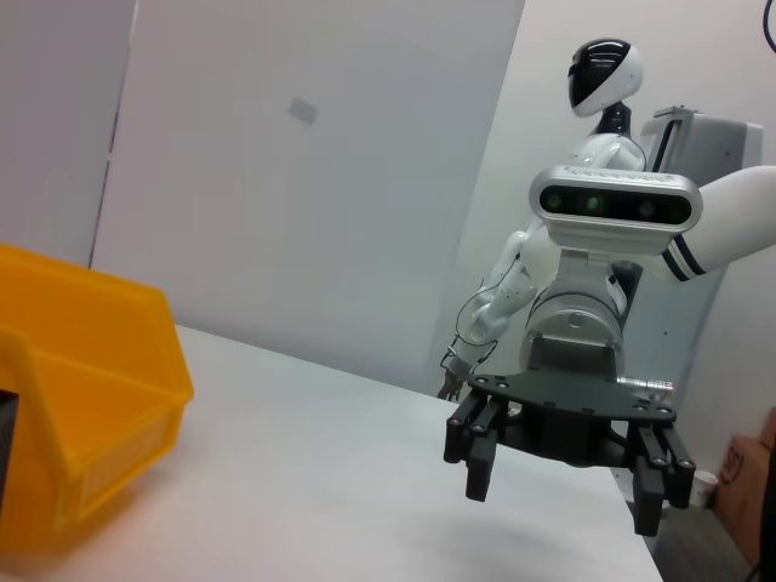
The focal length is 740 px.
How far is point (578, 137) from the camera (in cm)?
244.8
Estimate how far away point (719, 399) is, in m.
2.75
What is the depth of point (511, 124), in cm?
245.1
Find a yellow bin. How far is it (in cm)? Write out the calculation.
Position in the image: (85, 414)
Opposite edges: (97, 273), (97, 524)
Size in the image = 524 - 273 = 251 px
True size ≈ 15.3 cm
Depth = focal length * true size / size in the image = 740 * 15.3 / 251 = 45.1 cm
